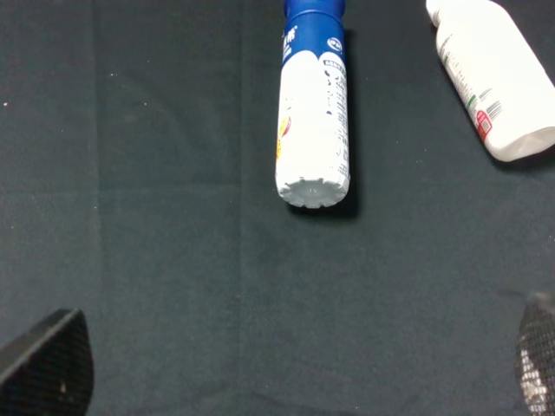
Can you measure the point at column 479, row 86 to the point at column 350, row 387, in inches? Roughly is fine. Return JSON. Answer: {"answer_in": 9}
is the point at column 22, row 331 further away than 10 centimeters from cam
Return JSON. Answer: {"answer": true}
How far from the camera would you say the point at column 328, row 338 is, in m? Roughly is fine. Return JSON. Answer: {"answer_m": 0.34}
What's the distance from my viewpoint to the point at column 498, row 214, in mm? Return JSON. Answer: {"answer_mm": 379}
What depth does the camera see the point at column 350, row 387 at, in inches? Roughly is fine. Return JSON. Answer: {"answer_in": 13}
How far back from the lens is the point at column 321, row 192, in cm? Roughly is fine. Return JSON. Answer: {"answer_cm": 35}
